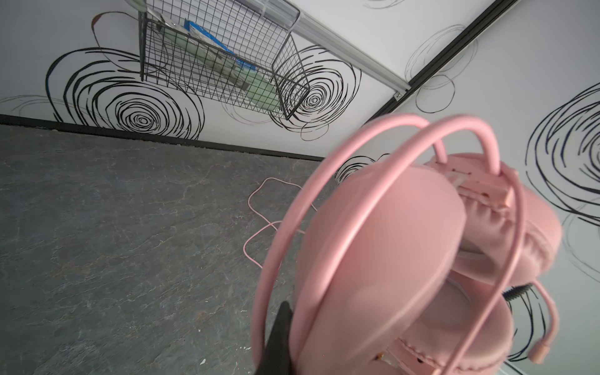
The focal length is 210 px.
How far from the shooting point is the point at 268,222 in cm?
66.7

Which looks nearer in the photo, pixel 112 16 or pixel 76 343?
pixel 76 343

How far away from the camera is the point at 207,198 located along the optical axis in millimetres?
589

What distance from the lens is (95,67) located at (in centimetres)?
43.7

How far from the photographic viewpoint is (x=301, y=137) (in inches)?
33.36

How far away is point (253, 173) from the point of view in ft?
2.362

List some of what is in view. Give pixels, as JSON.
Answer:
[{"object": "headphones", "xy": [389, 243]}]

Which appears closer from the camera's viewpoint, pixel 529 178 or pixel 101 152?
pixel 101 152

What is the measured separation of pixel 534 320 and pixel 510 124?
1.590 feet

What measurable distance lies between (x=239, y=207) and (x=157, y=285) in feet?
0.873

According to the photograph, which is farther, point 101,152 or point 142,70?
point 101,152

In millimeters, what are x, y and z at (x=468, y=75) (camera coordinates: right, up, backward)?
(524, 331, -642)

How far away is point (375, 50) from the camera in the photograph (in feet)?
1.944

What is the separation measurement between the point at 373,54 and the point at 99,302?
83.7 centimetres

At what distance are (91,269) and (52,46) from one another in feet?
1.303

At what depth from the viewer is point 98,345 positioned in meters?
0.360

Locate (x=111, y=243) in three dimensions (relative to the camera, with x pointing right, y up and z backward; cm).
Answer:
(-38.6, -10.2, -43.0)

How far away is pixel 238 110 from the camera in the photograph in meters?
0.643
